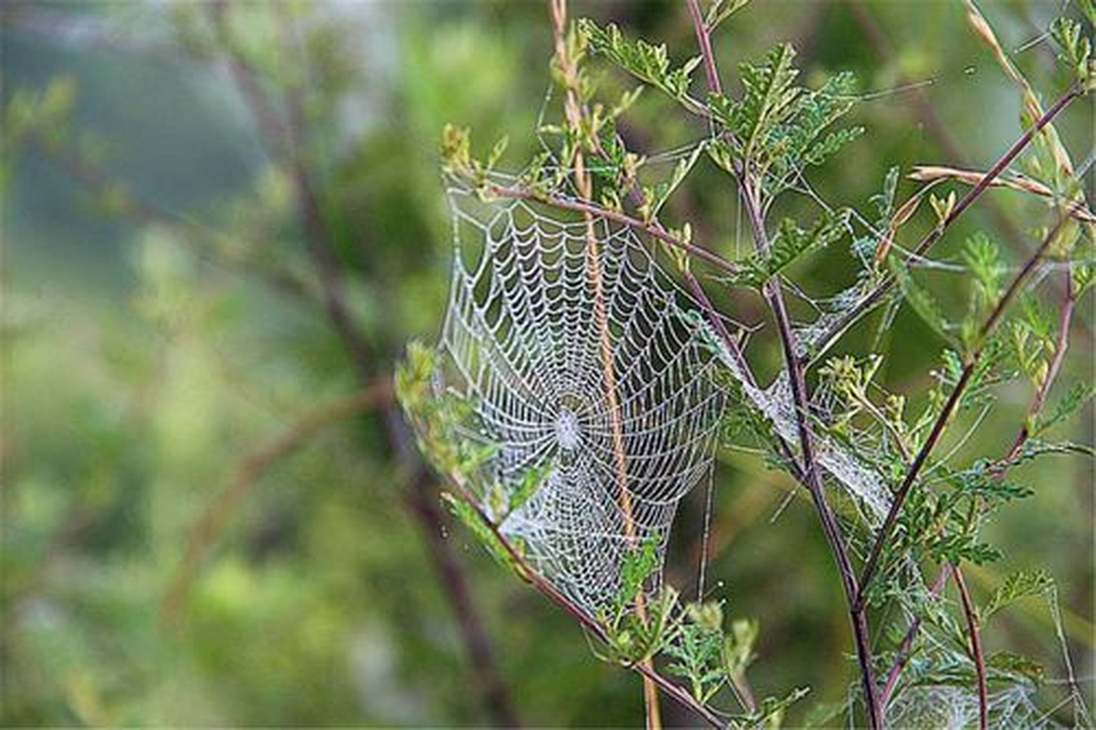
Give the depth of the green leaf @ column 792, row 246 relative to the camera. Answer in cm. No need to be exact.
76 cm.

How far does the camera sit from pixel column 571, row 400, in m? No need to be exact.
1.05 m, roughly.

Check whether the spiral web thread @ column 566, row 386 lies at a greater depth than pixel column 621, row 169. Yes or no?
Yes.

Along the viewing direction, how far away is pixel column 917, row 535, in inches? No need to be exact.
I'd say 31 in.

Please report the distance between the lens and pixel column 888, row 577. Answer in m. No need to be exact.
0.80 m or so.

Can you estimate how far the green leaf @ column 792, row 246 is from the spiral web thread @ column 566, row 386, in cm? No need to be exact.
I get 30 cm.

